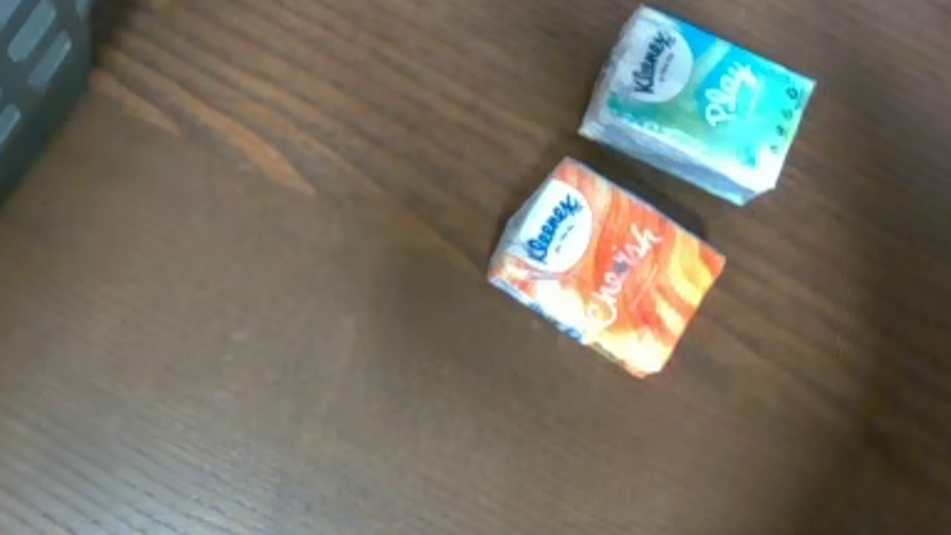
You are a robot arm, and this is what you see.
<question>Moving sideways, through which edge could the teal pack at pixel (704, 102) leave the frame only after the longer trip: right or left?</question>
<answer>Left</answer>
<question>If the photo were a map with north at the top, would the orange pack at pixel (607, 266) be north of the teal pack at pixel (704, 102)?</question>
<answer>No</answer>
<question>After the wrist spins the camera 360 degrees about its viewing axis, where does the teal pack at pixel (704, 102) appear, right or left?</question>
<answer>Right</answer>
